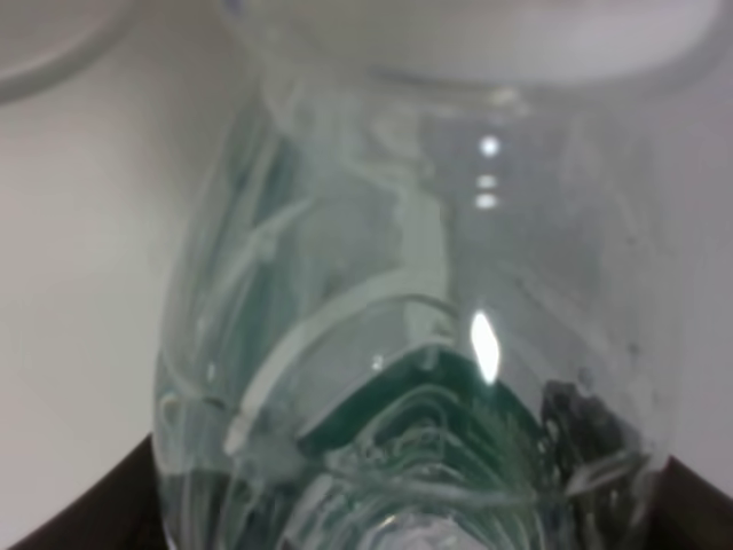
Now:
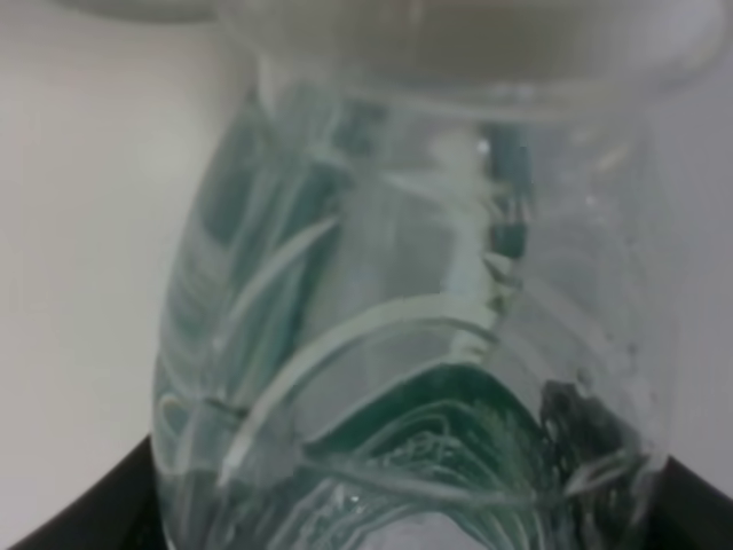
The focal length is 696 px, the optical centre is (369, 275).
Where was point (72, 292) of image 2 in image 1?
[40, 383]
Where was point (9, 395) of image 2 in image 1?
[2, 497]
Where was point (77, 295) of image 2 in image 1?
[45, 384]
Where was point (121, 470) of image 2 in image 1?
on the gripper
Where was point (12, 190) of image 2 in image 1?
out of view
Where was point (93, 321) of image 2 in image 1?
[69, 406]
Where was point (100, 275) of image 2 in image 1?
[64, 360]
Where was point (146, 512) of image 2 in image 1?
on the gripper
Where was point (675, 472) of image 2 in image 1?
on the gripper
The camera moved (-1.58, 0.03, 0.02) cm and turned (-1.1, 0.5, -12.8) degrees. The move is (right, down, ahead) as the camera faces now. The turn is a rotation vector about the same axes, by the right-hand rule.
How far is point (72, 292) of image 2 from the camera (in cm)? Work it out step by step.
Match in image 1: (40, 383)
Lens distortion: small
With the camera's turn undone = (40, 383) rotated by (1.1, -0.5, 12.8) degrees = (19, 294)
Parallax in x = 19 - 72 = -53 px
Pixels from centre = 19 - 369 = -350 px
Depth = (focal length · move right - pixels from centre · move ahead) / parallax = (696 · (-1.58) - (-350) · 0.02) / (-53) = (-1099.68 - (-7)) / (-53) = -1092.68 / (-53) = 20.6 cm
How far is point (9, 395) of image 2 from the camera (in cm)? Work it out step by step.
Match in image 1: (2, 497)
Lens distortion: small
With the camera's turn undone = (2, 497) rotated by (1.1, -0.5, 12.8) degrees = (-43, 396)
Parallax in x = -43 - 9 = -52 px
Pixels from centre = -43 - 369 = -412 px
Depth = (focal length · move right - pixels from centre · move ahead) / parallax = (696 · (-1.58) - (-412) · 0.02) / (-52) = (-1099.68 - (-8.24)) / (-52) = -1091.44 / (-52) = 21.0 cm
